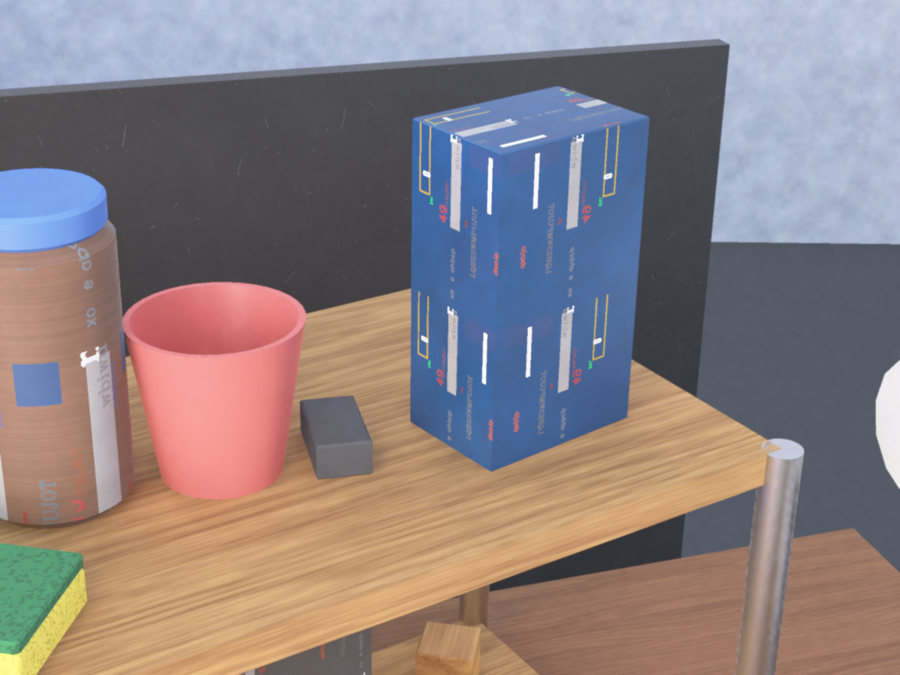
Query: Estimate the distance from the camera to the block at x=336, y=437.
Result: Maybe 74.2 cm.
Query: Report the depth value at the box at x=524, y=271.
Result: 71.8 cm, roughly.
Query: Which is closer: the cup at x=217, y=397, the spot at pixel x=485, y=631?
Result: Going with the cup at x=217, y=397.
